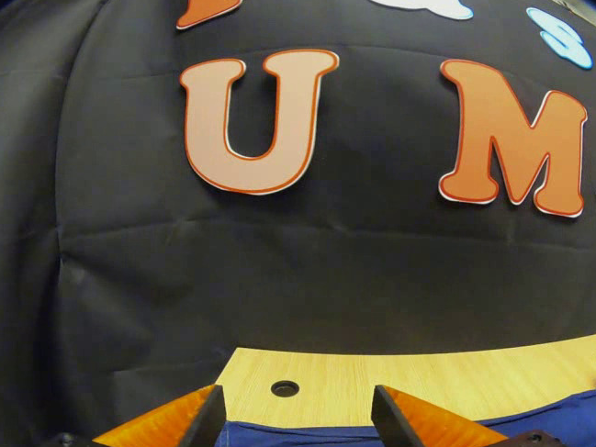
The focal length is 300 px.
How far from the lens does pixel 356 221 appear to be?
15.2cm

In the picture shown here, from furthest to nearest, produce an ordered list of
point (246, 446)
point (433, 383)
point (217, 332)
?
1. point (217, 332)
2. point (433, 383)
3. point (246, 446)

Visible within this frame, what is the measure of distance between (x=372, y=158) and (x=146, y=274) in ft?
0.526

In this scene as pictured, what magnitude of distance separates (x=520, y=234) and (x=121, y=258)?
245mm

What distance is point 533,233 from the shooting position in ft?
0.425

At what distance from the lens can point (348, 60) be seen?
0.126m

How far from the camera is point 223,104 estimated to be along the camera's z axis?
15.2 cm

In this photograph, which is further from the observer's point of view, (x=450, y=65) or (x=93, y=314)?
(x=93, y=314)

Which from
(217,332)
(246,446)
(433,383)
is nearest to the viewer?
(246,446)

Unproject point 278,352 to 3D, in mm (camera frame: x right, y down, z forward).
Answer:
(-14, 103, 189)

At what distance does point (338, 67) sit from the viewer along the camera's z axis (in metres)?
0.128

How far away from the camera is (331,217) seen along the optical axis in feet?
0.505

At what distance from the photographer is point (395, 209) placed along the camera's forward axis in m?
0.144

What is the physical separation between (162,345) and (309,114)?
0.647 ft

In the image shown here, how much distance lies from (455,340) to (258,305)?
0.456 ft

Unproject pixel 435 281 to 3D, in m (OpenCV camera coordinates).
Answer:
(0.080, 0.036, 0.153)

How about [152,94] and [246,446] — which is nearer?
[246,446]

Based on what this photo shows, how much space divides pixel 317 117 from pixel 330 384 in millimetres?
170

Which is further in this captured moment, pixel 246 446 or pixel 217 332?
pixel 217 332

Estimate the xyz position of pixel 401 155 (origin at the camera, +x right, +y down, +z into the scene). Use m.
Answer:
(0.050, -0.039, 0.134)

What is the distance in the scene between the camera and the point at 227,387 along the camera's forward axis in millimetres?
148

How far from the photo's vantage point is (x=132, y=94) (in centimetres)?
15.3

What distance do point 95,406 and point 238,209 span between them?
0.706 ft
